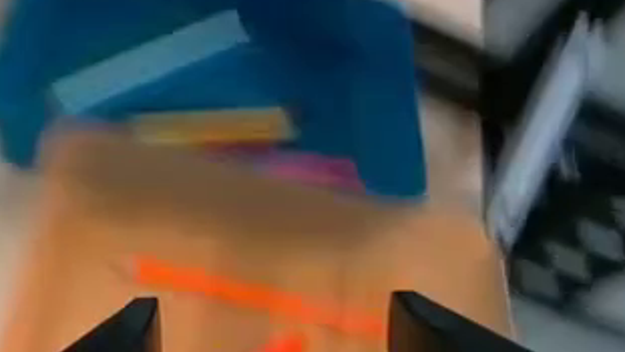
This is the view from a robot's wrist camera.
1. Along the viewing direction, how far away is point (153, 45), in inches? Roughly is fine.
18 in.
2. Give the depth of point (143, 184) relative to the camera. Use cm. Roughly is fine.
34 cm.
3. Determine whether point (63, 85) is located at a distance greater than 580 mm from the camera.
No.
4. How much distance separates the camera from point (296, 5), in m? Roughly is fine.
0.48 m.
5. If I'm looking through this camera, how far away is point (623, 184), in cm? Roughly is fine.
59 cm.
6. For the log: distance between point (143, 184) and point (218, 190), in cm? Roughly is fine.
4 cm.
